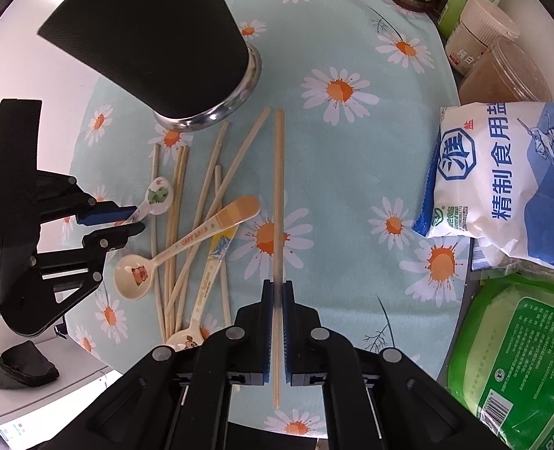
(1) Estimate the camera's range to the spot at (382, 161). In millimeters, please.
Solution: Approximately 159mm.
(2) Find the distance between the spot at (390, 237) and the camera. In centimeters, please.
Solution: Approximately 15.6cm.
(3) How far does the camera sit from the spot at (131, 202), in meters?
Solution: Approximately 0.200m.
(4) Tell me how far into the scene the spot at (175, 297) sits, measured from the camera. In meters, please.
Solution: Approximately 0.177m.
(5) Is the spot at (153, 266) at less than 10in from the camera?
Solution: Yes.
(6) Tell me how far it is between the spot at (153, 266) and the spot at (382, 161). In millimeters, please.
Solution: Approximately 205mm.
